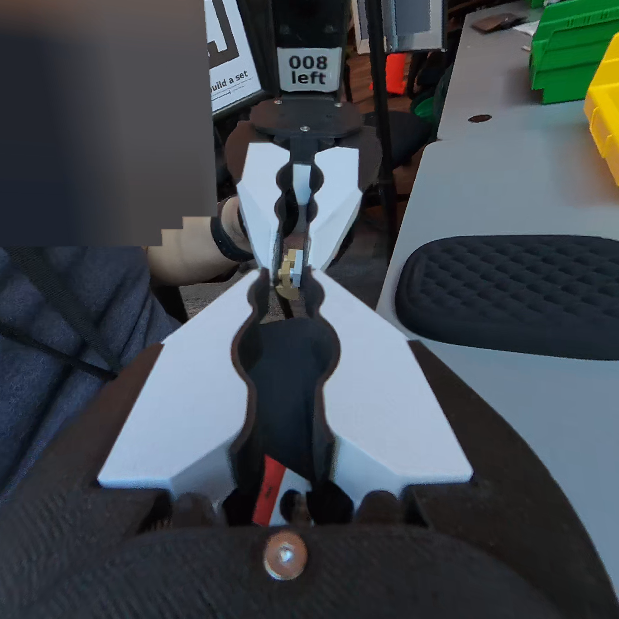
does the spot at <305, 217> exceed 10 cm in distance from the camera
Answer in JSON. -> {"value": true}
What is the distance between the camera and the spot at <350, 261>, in centimetres? Answer in JSON. -> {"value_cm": 157.5}
is the camera less than 5 cm away from the spot at <199, 415>
Answer in JSON. -> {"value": false}
Of the spot at <261, 243> and the spot at <226, 417>, which sits deeper in the scene? Answer in JSON. -> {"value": "spot at <261, 243>"}
does the spot at <424, 489> sit further than 4.8 cm away from the lens
Answer in JSON. -> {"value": true}
Could you work out the distance between the spot at <81, 488> and the spot at <261, 243>, in centimetres? Answer in JSON. -> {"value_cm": 12.1}
Report the depth value at the spot at <81, 488>. Answer in centimetres. Answer in JSON. -> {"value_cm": 6.1}
Distance, the spot at <226, 417> to the spot at <305, 217>, in centimetres? Answer in JSON. -> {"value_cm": 19.1}
